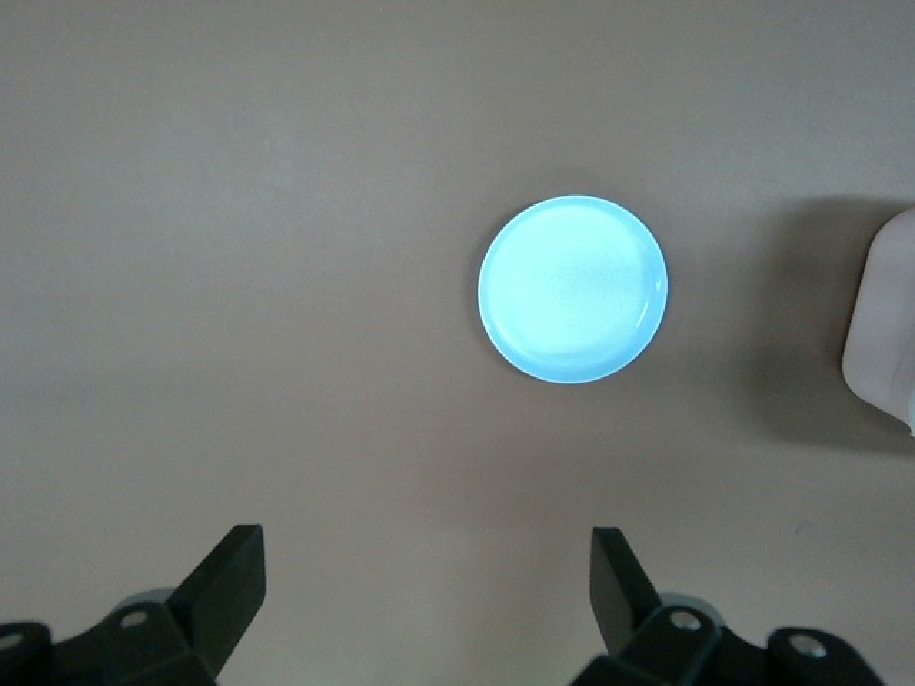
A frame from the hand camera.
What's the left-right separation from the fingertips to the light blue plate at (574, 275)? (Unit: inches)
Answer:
Right: 4.8 in.
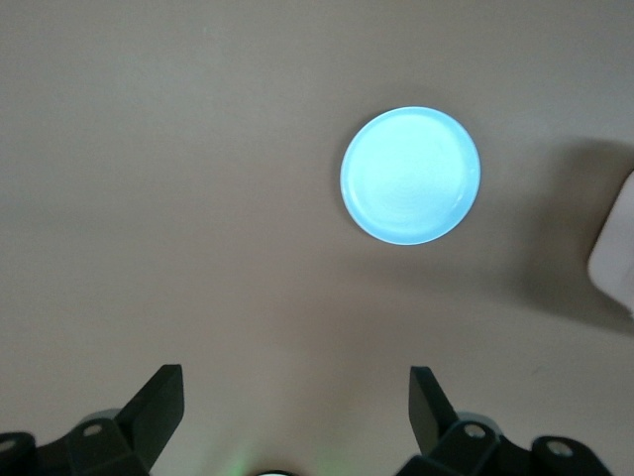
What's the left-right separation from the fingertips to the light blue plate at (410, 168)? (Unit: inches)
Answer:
Right: 5.3 in.
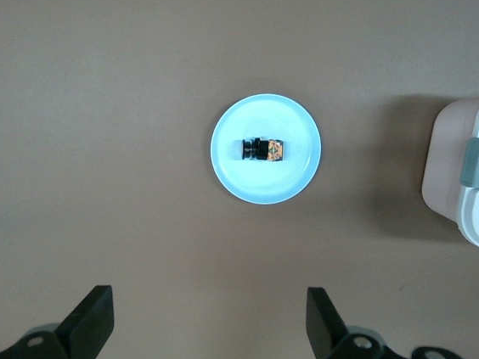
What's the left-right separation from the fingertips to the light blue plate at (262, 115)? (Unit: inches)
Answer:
Right: 2.5 in.
